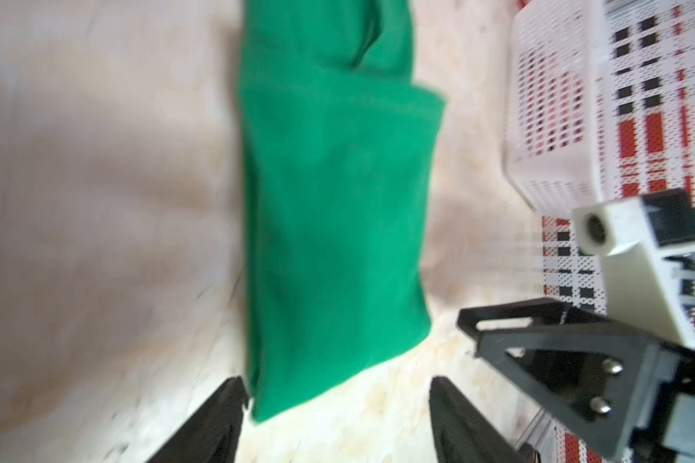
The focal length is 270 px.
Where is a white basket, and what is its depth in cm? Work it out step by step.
Position in the image: (557, 118)
Endpoints: (510, 105), (601, 110)
Apparent size = √((601 - 510)² + (110 - 105)²) = 91 px
Actual size ≈ 11.8 cm
Depth = focal length × actual size / apparent size = 270 × 11.8 / 91 = 35.0 cm
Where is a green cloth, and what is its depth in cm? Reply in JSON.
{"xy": [340, 125], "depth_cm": 14.4}
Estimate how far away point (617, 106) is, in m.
0.537
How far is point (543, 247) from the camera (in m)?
0.559
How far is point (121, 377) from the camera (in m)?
0.107
